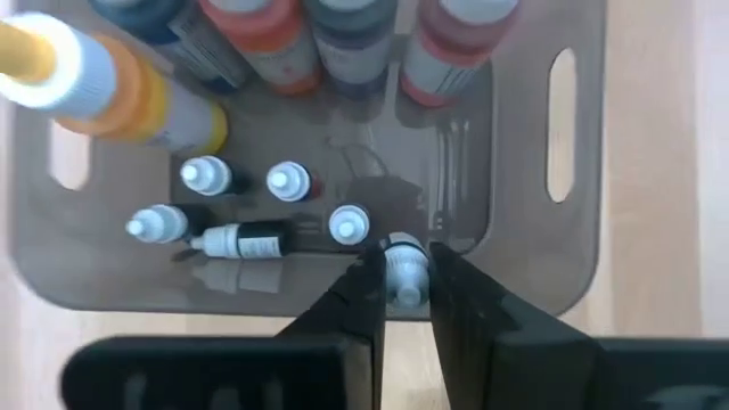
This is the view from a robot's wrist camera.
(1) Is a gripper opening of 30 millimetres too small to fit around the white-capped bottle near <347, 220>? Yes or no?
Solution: no
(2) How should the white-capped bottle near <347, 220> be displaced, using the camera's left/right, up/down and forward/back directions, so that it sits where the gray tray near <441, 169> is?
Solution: right: 50 millimetres, up: 27 millimetres, forward: 40 millimetres
